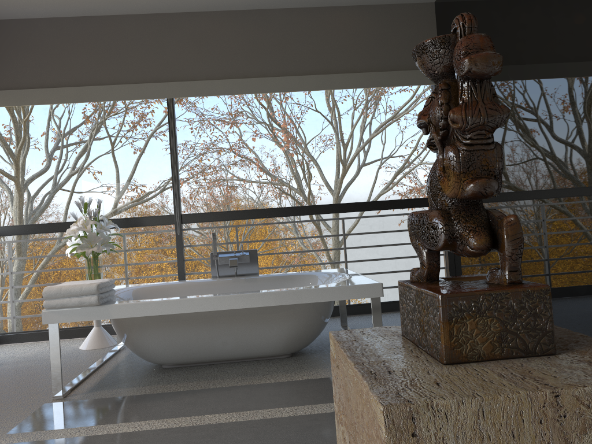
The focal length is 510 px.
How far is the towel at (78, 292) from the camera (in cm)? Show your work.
Endpoints: (43, 297), (115, 291)
Physical size ≈ 42.8 cm
Size in pixels = √((115 - 43)² + (297 - 291)²) = 72 px
Distance = focal length × physical size / size in pixels = 510 × 42.8 / 72 = 303.2 cm
